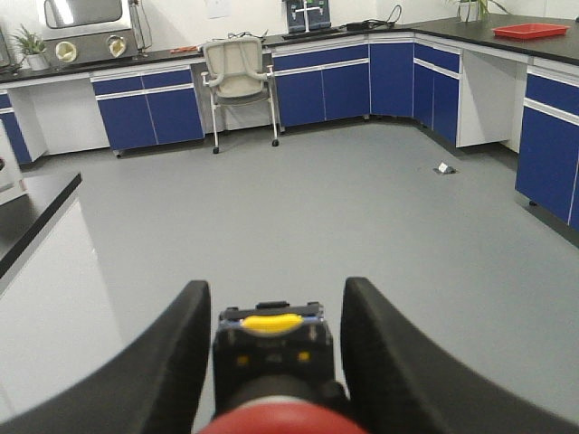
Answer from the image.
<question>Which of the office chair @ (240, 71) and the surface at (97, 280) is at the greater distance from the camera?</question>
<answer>the office chair @ (240, 71)</answer>
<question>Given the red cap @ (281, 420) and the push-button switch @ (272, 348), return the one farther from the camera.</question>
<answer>the push-button switch</answer>
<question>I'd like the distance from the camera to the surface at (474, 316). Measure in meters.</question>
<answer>roughly 1.60 m</answer>
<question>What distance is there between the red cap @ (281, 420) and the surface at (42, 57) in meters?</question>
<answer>roughly 4.37 m</answer>
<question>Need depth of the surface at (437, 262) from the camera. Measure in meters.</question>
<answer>roughly 1.92 m</answer>
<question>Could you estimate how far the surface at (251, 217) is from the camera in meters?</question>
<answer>roughly 2.52 m</answer>
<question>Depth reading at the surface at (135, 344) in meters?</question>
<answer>roughly 0.09 m</answer>
